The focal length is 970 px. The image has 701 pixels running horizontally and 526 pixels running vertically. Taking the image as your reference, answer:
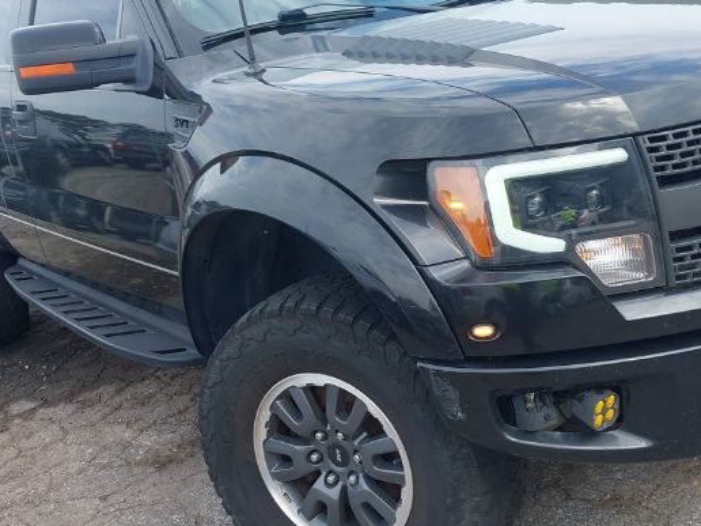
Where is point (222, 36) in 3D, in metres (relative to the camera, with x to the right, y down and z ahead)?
(-0.40, -0.71, 2.99)

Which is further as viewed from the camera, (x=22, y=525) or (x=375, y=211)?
(x=22, y=525)

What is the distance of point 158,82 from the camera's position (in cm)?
292

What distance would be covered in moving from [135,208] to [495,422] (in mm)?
1555

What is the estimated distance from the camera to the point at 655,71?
2101 mm

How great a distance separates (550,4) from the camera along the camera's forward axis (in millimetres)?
3081

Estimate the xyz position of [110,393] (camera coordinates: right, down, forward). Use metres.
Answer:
(-1.09, 0.59, 4.43)

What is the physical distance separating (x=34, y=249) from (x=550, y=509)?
2.41 m

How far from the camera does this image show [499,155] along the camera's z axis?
201cm

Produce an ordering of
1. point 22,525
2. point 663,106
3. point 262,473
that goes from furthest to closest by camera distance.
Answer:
point 22,525, point 262,473, point 663,106

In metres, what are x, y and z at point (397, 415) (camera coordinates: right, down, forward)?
(0.11, 0.35, 2.26)

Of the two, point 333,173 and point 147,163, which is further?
point 147,163

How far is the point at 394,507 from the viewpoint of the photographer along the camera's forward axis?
242cm

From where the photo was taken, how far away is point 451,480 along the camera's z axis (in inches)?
88.7

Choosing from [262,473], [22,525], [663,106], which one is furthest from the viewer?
[22,525]

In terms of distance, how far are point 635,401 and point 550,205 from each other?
464 millimetres

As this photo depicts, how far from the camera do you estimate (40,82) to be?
2.86 meters

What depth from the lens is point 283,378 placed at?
2492mm

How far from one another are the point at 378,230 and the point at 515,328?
1.22ft

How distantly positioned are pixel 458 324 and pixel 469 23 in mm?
1144

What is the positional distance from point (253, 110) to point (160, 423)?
6.23ft

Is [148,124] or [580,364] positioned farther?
[148,124]

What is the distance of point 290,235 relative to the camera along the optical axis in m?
2.78
